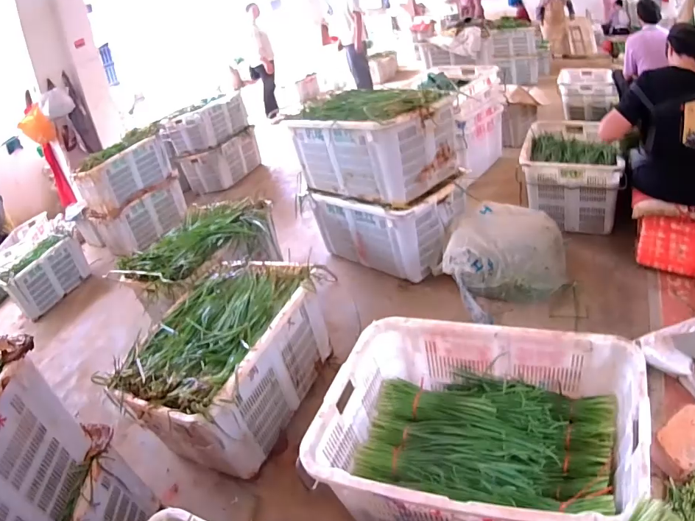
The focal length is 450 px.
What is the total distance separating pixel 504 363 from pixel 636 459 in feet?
1.425

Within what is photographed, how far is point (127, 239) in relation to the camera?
2991mm

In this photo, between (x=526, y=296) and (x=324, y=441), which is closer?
(x=324, y=441)

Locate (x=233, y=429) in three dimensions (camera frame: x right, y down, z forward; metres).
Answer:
(-0.289, 0.411, 1.040)

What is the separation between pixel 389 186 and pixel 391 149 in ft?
0.473

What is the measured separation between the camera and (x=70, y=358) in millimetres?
2047

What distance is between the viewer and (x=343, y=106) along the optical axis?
67.21 inches

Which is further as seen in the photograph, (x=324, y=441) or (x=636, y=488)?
(x=324, y=441)

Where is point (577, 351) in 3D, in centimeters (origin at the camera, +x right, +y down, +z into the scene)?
(54.7, 21.0, 96.0)

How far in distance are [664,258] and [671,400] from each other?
0.693m

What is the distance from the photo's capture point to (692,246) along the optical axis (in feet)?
4.697

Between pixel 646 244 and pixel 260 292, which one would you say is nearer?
pixel 260 292

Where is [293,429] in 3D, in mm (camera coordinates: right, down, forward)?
(-176, 524, 1339)

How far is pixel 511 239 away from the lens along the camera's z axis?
5.176 feet

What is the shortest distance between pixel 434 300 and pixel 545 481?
97.8cm

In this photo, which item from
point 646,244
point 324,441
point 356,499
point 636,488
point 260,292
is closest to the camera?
point 636,488

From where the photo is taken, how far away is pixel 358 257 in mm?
2021

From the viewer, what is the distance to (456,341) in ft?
3.571

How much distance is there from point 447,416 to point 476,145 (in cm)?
182.4

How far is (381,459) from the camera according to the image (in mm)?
993

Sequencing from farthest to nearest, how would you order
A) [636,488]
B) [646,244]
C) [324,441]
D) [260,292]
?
1. [646,244]
2. [260,292]
3. [324,441]
4. [636,488]

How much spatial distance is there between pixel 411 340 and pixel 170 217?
2610 millimetres

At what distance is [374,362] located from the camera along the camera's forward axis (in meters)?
1.138
